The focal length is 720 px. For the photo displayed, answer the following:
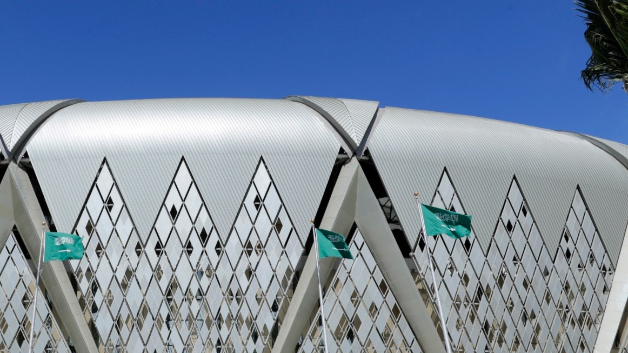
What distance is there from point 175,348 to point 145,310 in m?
2.38

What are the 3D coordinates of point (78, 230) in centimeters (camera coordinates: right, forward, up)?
(-1189, 3491, -279)

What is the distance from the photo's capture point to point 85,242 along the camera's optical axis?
34.9 m

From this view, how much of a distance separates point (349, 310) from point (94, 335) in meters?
12.9

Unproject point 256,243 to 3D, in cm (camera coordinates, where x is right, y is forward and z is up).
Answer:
(-303, 3659, -339)

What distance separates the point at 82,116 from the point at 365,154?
15.2 meters

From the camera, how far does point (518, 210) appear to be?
40457 millimetres

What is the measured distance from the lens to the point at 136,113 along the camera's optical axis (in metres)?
37.9

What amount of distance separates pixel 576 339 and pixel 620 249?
571 cm

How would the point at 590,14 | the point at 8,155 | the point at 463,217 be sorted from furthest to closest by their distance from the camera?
the point at 8,155, the point at 463,217, the point at 590,14

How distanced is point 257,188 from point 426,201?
8650 mm

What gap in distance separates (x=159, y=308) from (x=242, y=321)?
4153mm

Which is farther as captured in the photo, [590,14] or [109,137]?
[109,137]

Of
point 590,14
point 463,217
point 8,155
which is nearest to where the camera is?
point 590,14

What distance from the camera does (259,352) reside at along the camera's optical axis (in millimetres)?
36005

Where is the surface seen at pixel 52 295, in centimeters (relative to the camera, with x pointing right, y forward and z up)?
(-1319, 3480, -611)

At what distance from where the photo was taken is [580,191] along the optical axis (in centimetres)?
4201

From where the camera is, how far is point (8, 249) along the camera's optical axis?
116 ft

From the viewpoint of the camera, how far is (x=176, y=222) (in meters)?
36.2

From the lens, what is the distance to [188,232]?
3620 cm

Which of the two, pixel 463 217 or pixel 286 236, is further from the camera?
pixel 286 236

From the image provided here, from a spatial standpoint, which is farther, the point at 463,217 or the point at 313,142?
the point at 313,142

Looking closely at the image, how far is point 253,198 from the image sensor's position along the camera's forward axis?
3689 centimetres
